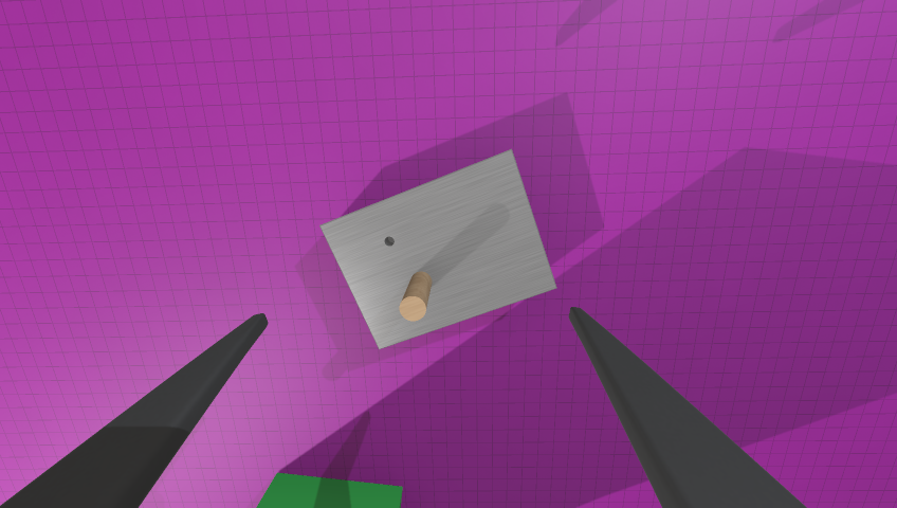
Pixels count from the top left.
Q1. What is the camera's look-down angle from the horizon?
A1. 76°.

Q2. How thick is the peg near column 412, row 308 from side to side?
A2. 10 mm.

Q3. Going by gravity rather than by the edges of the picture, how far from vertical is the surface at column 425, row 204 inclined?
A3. 90°.

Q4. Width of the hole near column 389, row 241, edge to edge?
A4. 5 mm.

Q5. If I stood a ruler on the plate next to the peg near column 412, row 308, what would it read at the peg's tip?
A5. 32 mm.

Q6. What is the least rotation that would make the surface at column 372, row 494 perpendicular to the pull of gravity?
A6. 90°.

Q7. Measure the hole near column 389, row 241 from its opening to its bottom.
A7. 8 mm.

